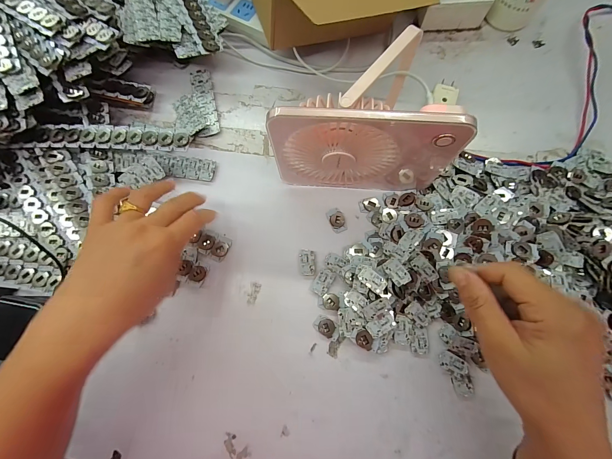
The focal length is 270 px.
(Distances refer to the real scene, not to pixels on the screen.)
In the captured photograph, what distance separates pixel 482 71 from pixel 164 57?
461 mm

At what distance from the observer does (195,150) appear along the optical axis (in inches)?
14.39

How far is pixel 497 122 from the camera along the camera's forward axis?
1.193 feet

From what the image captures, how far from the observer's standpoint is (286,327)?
0.308 meters

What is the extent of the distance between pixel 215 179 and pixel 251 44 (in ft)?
0.732

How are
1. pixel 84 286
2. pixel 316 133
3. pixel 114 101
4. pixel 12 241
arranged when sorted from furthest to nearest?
pixel 114 101 → pixel 12 241 → pixel 316 133 → pixel 84 286

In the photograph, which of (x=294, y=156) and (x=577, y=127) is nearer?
(x=294, y=156)

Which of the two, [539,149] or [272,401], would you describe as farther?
[539,149]

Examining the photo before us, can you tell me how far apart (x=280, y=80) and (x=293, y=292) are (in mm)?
299

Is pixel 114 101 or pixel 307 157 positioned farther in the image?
pixel 114 101

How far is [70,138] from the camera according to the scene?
32.1 centimetres

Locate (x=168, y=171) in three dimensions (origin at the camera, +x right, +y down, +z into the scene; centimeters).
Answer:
(-17.9, -7.5, 35.3)

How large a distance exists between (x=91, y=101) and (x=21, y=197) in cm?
14.6

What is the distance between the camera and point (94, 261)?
8.52 inches

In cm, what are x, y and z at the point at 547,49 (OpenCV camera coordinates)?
(34.0, -25.4, 38.4)

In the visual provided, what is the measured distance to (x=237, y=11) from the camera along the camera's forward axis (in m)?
0.390

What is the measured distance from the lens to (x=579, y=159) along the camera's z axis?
0.336 metres

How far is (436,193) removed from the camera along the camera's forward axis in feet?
1.087

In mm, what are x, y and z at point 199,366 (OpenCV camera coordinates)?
(-120, 153, 305)

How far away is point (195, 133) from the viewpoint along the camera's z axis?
1.184ft

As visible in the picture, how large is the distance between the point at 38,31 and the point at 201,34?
0.177m

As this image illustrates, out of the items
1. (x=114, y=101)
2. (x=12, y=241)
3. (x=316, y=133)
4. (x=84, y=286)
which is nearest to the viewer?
(x=84, y=286)

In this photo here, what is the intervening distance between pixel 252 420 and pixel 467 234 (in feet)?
1.009
